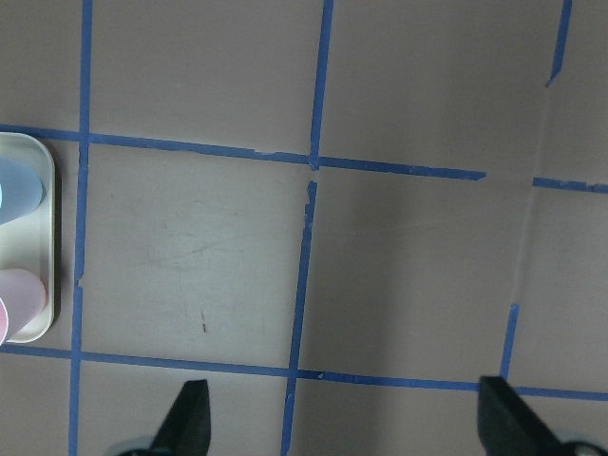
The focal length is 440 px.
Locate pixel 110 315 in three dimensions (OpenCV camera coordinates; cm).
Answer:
(-22.0, 9.6, 48.5)

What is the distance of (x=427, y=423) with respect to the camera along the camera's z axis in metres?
0.517

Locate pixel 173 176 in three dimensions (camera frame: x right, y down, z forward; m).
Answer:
(-0.145, -0.054, 0.465)

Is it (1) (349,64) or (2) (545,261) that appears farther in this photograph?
(2) (545,261)

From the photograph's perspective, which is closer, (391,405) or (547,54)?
(547,54)

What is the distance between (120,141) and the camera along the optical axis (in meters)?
0.457

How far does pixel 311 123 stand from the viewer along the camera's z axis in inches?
18.12

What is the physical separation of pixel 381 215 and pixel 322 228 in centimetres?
6.5

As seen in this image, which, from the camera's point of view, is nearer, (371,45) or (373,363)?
(371,45)

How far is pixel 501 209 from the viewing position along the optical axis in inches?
18.90

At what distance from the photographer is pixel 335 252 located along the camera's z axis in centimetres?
48.2

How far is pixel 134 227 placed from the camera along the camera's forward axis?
1.547 feet

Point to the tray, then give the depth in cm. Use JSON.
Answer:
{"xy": [47, 238], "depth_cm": 46.4}

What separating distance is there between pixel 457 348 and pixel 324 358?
0.151 m

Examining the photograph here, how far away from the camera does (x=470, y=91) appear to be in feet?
1.508

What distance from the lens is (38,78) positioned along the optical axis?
44.5 centimetres

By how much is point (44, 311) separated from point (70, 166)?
0.156 metres

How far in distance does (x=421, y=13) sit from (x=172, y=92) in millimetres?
264
